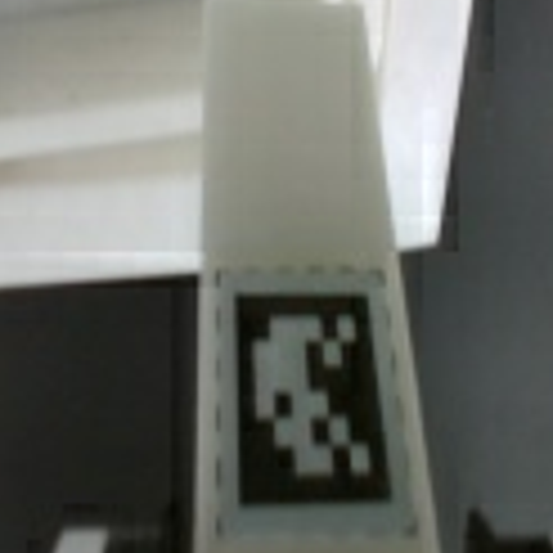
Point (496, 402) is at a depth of 28.6 centimetres.
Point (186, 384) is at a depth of 26.9 centimetres.
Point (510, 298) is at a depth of 26.1 centimetres.
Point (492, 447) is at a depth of 29.9 centimetres.
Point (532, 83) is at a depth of 22.0 centimetres.
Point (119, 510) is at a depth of 29.9 centimetres.
